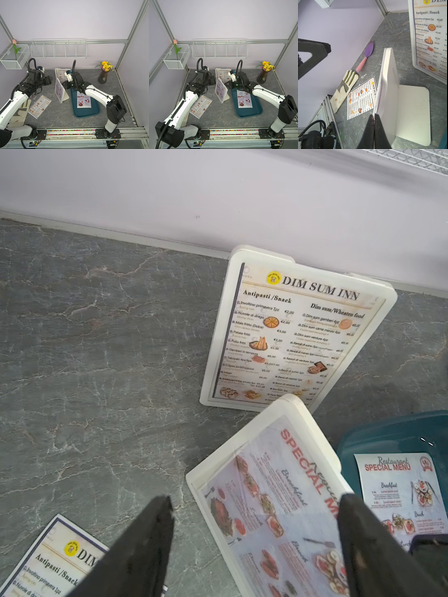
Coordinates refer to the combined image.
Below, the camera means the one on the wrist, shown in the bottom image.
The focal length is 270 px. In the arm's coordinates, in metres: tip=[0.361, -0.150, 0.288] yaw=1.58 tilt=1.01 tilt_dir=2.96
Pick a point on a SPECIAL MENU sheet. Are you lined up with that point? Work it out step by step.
SPECIAL MENU sheet: pixel (262, 496)
Spot straight below the gripper: (184, 518)
Offset right in the picture ≈ 0.056 m
Offset up in the picture ≈ 0.014 m
Picture right, in the arm's axes = (cos(yaw), sin(yaw)) = (cos(1.58), sin(1.58)) = (-0.009, 1.000)
Picture up, in the arm's axes = (-sin(yaw), cos(yaw)) = (-1.000, -0.009)
Move = offset right × picture right + offset up × picture up = 0.056 × (-0.009, 1.000) + 0.014 × (-1.000, -0.009) = (-0.015, 0.056) m
Target = tip + move = (0.361, -0.150) + (-0.015, 0.056) = (0.346, -0.094) m
Length of the move = √((-0.015)² + 0.056²) = 0.058 m
Lined up (within 0.02 m)? 0.058 ≥ 0.02, so no
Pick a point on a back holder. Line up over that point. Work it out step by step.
Back holder: pixel (262, 254)
Spot straight below the gripper: (184, 518)
Offset right in the picture ≈ 0.028 m
Offset up in the picture ≈ 0.183 m
Picture right, in the arm's axes = (cos(yaw), sin(yaw)) = (cos(1.58), sin(1.58)) = (-0.009, 1.000)
Picture up, in the arm's axes = (-sin(yaw), cos(yaw)) = (-1.000, -0.009)
Move = offset right × picture right + offset up × picture up = 0.028 × (-0.009, 1.000) + 0.183 × (-1.000, -0.009) = (-0.183, 0.026) m
Target = tip + move = (0.361, -0.150) + (-0.183, 0.026) = (0.178, -0.124) m
Length of the move = √((-0.183)² + 0.026²) = 0.185 m
Lined up to begin with (within 0.02 m)? 0.185 ≥ 0.02, so no
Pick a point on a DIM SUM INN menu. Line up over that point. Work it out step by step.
DIM SUM INN menu: pixel (296, 332)
Spot straight below the gripper: (184, 518)
Offset right in the picture ≈ 0.089 m
Offset up in the picture ≈ 0.164 m
Picture right, in the arm's axes = (cos(yaw), sin(yaw)) = (cos(1.58), sin(1.58)) = (-0.009, 1.000)
Picture up, in the arm's axes = (-sin(yaw), cos(yaw)) = (-1.000, -0.009)
Move = offset right × picture right + offset up × picture up = 0.089 × (-0.009, 1.000) + 0.164 × (-1.000, -0.009) = (-0.165, 0.088) m
Target = tip + move = (0.361, -0.150) + (-0.165, 0.088) = (0.196, -0.062) m
Length of the move = √((-0.165)² + 0.088²) = 0.187 m
Lined up to begin with (within 0.02 m)? 0.187 ≥ 0.02, so no
